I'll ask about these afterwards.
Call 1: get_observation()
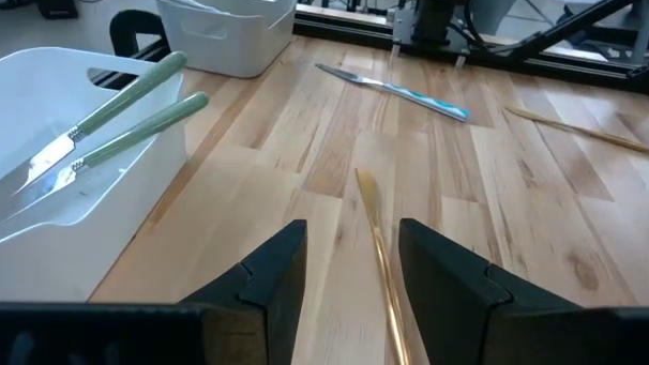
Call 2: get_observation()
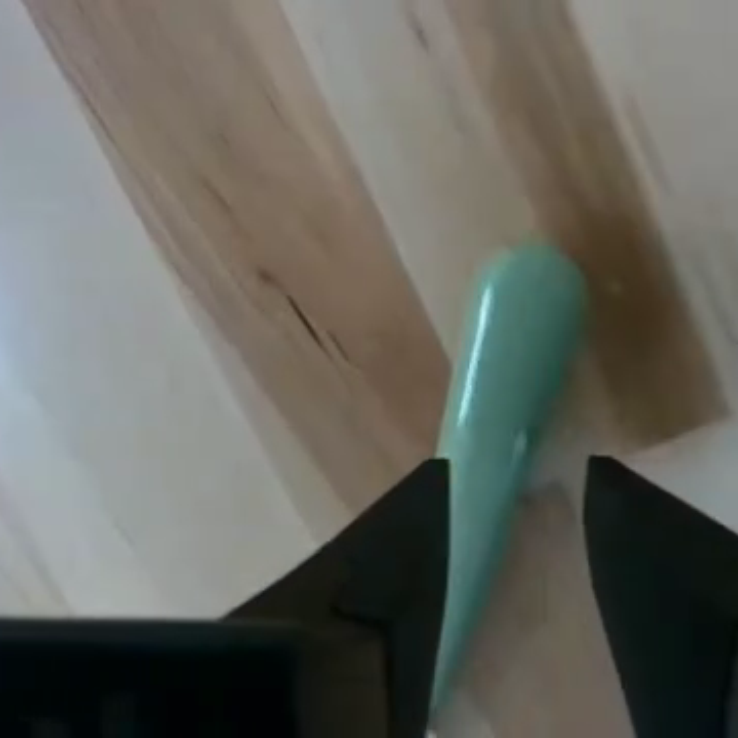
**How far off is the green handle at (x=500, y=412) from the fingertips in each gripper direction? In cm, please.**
left by 0.4, up by 1.0, forward by 0.9

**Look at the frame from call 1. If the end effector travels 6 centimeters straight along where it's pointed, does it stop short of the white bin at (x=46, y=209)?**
Yes

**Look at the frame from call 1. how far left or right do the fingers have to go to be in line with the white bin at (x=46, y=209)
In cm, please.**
left by 22.2

